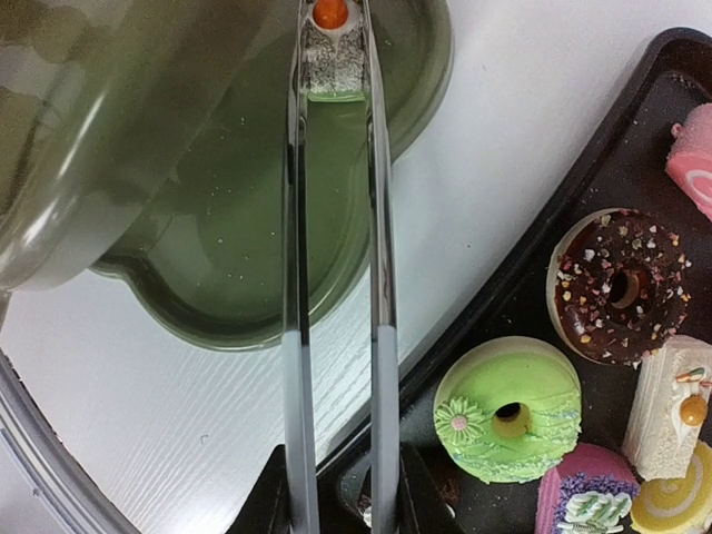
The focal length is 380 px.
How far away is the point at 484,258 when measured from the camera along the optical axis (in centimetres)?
16.9

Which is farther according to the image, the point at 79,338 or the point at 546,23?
the point at 79,338

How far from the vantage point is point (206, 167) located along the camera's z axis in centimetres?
19.7

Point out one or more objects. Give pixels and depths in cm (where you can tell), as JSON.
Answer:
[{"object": "green donut", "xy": [511, 411]}, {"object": "chocolate donut", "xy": [617, 287], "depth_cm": 14.0}, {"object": "black tray", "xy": [523, 289], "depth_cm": 16.4}]

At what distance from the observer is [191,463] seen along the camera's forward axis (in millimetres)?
221

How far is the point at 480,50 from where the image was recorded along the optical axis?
0.529ft

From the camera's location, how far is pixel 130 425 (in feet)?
0.766

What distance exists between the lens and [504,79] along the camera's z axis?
0.524 feet

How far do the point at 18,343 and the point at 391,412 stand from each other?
0.388 meters

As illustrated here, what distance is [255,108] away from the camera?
18.8cm

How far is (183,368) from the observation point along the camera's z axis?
0.215 meters

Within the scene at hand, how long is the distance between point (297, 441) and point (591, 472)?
0.488 ft

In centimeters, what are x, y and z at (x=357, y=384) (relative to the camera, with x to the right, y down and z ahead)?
(0.5, 5.9, 18.8)

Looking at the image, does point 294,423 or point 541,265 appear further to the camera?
point 541,265

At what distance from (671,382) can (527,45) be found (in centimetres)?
17.2

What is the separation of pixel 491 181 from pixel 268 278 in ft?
0.387

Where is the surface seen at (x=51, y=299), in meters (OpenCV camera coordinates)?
(-0.243, 0.026, 0.248)
